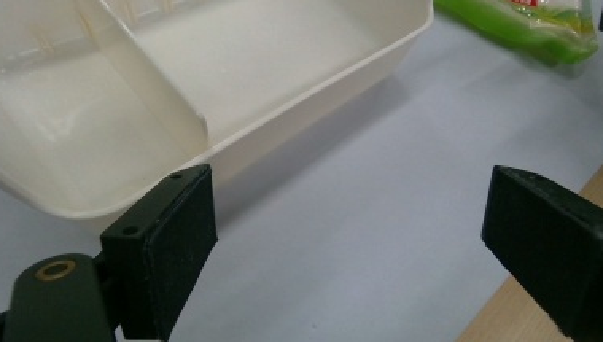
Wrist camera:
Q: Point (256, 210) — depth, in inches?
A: 7.3 inches.
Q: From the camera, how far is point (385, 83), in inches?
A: 9.7 inches.
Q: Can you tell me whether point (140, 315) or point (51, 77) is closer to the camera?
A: Point (140, 315).
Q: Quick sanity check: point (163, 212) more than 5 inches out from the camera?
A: No.
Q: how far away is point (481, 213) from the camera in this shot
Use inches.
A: 8.2 inches.
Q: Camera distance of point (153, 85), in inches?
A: 7.7 inches.
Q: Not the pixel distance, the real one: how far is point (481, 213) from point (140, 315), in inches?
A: 7.8 inches.
